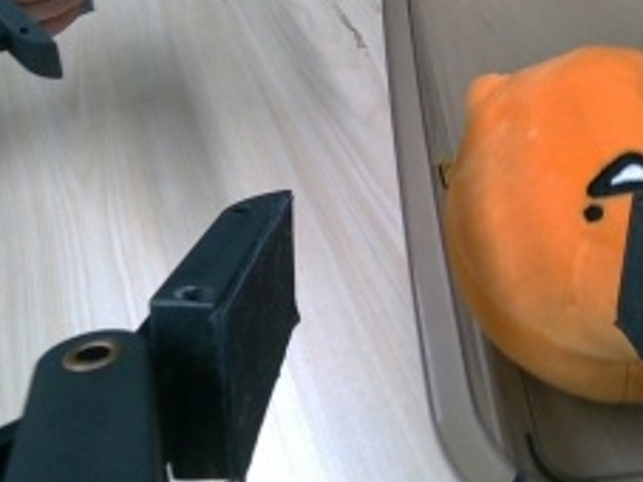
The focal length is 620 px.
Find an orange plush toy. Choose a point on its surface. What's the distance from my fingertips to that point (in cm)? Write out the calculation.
Where the fingertips would meet: at (447, 226), depth ≈ 11.2 cm
Orange plush toy: at (613, 123), depth ≈ 20.2 cm
Ahead = object depth − fingertip depth = 20.2 − 11.2 = 9.0 cm
Right of the fingertips ≈ 6.1 cm
Down from the fingertips ≈ -2.8 cm
Straight-line distance = √(ahead² + right² + down²) = √(9.0² + 6.1² + (-2.8)²) = 11.2 cm
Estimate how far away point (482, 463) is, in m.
0.133
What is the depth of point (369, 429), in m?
0.266
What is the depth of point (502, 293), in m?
0.204
